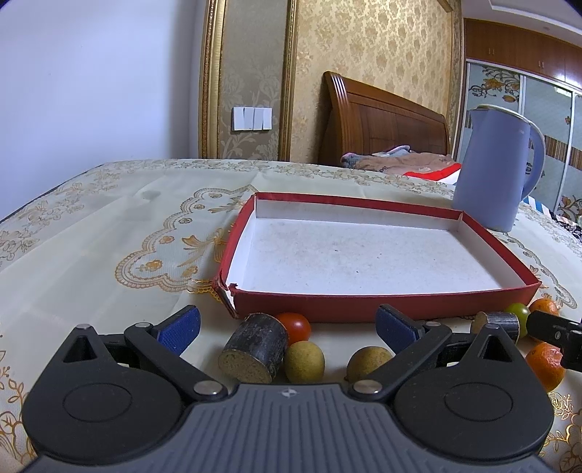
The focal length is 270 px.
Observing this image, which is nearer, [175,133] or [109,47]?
[109,47]

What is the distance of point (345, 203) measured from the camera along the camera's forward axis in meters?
0.35

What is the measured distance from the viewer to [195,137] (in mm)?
870

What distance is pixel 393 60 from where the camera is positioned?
1435 mm

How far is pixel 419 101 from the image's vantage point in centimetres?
182.9

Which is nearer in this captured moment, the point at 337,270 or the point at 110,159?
the point at 337,270

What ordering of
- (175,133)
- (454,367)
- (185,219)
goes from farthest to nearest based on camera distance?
(175,133), (185,219), (454,367)

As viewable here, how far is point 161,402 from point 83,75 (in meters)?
0.92

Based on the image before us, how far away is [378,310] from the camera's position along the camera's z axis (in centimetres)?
13.2

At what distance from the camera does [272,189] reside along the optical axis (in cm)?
46.1

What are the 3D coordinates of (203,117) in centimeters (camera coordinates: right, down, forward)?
(-28.4, -41.9, 81.8)

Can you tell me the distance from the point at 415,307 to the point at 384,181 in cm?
46.4

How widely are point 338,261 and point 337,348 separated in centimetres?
11.4

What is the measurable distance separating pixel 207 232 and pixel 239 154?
75.1 centimetres

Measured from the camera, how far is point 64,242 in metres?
0.26

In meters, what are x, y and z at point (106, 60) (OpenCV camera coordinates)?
(-0.568, -0.566, 0.562)

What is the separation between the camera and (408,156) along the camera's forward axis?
4.638ft

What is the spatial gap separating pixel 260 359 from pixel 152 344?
69 mm

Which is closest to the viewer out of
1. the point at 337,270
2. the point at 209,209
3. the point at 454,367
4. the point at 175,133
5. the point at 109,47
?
the point at 454,367

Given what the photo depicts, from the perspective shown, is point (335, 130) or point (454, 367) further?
point (335, 130)

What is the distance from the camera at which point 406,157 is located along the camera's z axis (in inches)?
55.23

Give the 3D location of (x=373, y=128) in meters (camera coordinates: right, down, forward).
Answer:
(0.473, -0.632, 1.371)

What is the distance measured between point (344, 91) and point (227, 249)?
1247 millimetres
